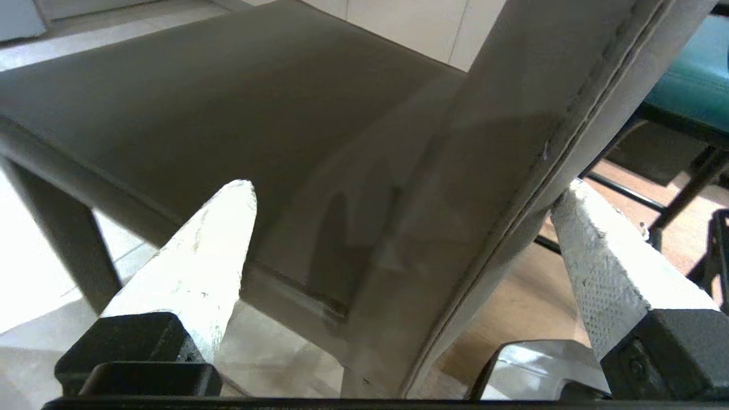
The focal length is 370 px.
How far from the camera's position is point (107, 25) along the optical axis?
158.2 centimetres

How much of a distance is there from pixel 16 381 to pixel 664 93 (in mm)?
1163

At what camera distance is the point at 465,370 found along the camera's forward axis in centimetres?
79.5

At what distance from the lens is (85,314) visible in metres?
0.746

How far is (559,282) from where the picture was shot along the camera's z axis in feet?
3.404

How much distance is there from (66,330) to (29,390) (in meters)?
0.113

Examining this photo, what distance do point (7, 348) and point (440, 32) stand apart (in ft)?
4.847

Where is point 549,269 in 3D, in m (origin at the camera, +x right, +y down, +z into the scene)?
(0.532, 0.175, 1.065)

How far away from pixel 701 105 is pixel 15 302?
1.265 metres

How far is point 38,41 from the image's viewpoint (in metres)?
1.379

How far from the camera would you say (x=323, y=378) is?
0.732m

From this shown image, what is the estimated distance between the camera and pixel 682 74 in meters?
0.539

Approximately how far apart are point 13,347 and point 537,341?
0.986 metres

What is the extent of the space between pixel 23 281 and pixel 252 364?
532 millimetres

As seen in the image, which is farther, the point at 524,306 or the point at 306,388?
the point at 524,306

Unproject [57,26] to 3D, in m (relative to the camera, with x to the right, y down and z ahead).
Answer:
(-1.191, -0.702, 1.398)

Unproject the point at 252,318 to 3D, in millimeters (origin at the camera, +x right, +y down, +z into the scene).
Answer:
(-248, 239, 799)

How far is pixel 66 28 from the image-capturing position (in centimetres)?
145.6

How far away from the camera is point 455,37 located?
1.333 metres
